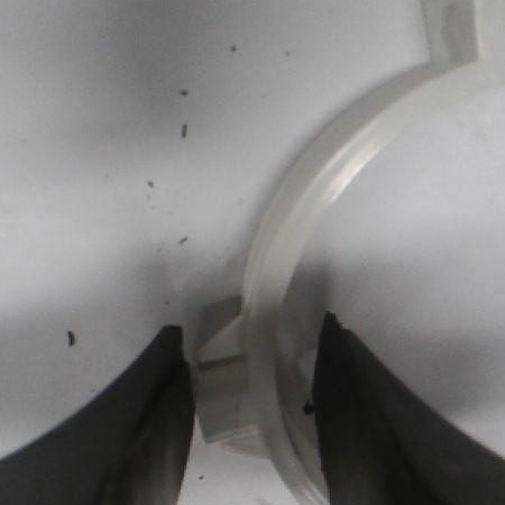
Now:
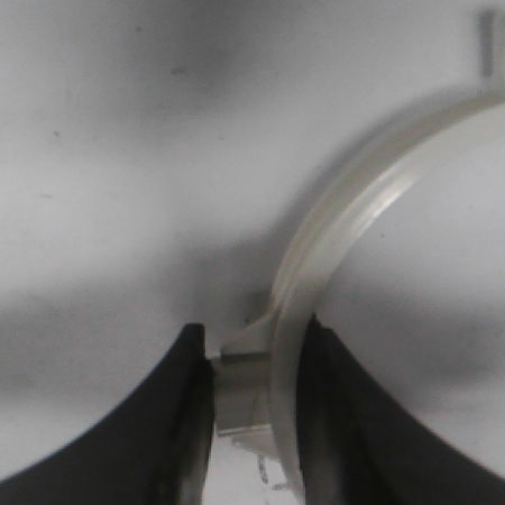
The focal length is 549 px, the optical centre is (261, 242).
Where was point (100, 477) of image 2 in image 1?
on the gripper
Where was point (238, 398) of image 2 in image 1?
moved
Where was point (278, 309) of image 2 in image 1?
moved
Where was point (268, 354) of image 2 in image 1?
moved
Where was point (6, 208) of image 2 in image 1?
out of view
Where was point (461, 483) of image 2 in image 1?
on the gripper
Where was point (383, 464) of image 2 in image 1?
on the gripper
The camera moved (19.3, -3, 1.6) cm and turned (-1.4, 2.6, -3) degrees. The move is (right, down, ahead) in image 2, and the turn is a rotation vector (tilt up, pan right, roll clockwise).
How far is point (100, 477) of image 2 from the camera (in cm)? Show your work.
Match in image 1: it moves with the camera, so can't triangulate
Depth by eye ≈ 6.6 cm
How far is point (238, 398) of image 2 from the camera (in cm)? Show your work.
Match in image 1: it moved, so can't triangulate
Depth by eye ≈ 12.6 cm
